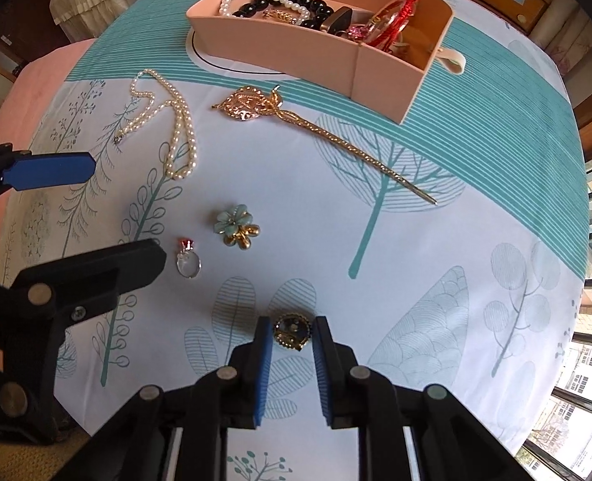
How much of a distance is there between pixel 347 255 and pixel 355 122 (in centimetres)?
8.2

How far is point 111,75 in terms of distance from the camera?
179 mm

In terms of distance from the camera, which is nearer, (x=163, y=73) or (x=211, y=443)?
(x=211, y=443)

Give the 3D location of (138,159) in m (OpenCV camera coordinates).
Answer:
(-0.113, -0.061, 0.154)

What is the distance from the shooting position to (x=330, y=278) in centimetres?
13.1

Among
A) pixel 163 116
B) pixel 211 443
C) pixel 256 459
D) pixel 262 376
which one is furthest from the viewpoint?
pixel 163 116

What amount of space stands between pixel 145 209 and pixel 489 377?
0.253 metres

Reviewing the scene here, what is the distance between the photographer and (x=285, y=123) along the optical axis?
147mm

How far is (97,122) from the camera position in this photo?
168 millimetres

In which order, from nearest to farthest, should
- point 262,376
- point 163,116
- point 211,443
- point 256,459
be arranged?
point 211,443, point 262,376, point 256,459, point 163,116

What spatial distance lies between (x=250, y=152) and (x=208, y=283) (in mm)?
81

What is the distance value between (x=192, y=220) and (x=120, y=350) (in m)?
0.107

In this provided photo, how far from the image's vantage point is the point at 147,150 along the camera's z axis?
0.505 ft

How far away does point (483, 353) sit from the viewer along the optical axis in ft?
0.379

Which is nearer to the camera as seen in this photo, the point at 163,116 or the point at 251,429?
the point at 251,429

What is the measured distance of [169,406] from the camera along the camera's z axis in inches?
2.44

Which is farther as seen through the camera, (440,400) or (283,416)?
(283,416)

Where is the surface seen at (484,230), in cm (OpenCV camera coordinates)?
(11.6, -0.8, 12.7)

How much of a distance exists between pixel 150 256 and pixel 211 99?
132 millimetres

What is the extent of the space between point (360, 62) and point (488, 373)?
201 millimetres

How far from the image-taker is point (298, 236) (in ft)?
0.445

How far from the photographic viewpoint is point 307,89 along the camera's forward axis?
150 millimetres

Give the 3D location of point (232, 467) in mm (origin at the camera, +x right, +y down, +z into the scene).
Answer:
(-43, 152, 117)
